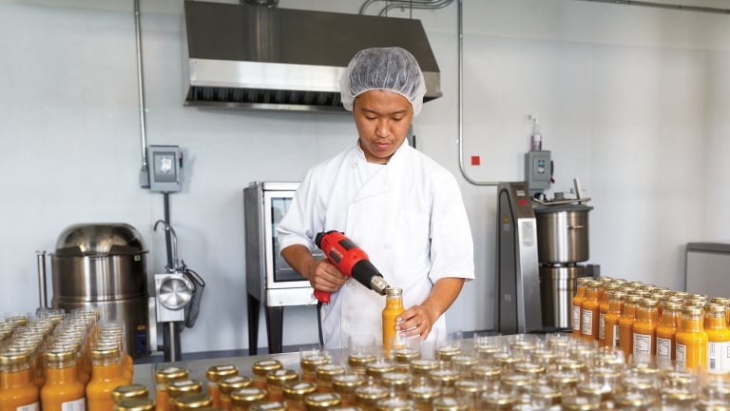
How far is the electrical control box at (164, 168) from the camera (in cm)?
321.7
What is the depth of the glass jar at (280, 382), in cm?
82.3
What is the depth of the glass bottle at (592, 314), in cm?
134.6
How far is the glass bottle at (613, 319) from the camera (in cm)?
126.1
